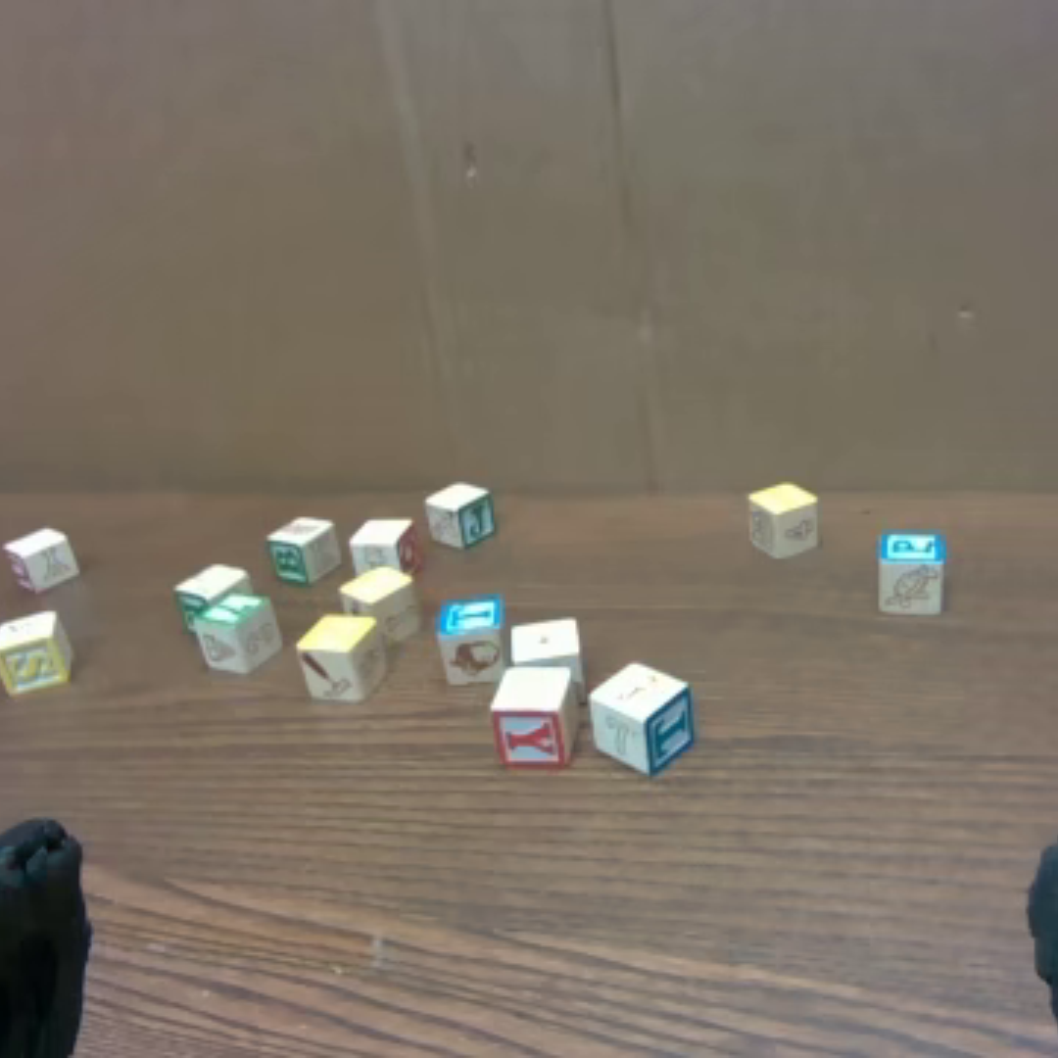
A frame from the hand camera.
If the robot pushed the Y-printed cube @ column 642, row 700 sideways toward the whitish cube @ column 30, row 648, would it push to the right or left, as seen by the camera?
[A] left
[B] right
A
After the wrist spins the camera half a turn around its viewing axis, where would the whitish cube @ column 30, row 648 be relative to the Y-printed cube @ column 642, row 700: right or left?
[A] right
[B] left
A
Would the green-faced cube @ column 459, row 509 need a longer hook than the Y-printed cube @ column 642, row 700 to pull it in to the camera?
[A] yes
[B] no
A
